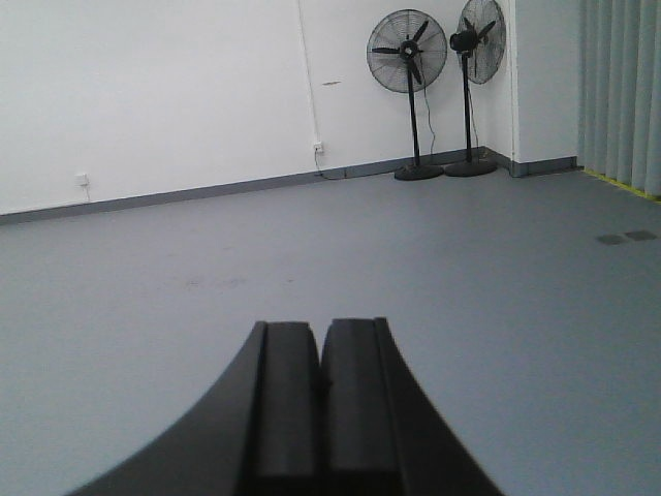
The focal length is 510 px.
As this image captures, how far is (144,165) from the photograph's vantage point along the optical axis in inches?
166.26

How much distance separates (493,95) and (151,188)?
9.183 ft

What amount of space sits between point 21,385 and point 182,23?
2.878m

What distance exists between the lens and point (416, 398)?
0.100 m

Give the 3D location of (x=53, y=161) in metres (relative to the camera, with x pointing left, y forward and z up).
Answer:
(2.168, 4.216, 0.527)

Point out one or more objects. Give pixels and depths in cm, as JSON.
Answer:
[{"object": "white wall", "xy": [155, 84], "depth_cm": 401.6}]

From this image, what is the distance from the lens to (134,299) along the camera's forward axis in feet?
8.332

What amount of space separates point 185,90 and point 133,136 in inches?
22.59

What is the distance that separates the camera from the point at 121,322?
7.553 ft

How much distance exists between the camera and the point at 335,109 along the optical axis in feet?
13.508

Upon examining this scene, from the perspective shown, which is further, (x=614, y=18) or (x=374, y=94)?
(x=374, y=94)

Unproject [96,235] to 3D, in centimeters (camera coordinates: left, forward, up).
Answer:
(161.4, 374.3, -6.5)

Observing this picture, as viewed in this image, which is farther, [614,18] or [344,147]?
[344,147]

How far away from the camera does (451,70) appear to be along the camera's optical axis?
3.974 metres

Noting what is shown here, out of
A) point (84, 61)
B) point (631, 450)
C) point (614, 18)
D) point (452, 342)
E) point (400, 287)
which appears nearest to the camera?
point (631, 450)

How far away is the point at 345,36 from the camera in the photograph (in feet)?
12.923

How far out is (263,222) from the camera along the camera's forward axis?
3.409m

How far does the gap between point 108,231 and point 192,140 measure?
3.217 feet
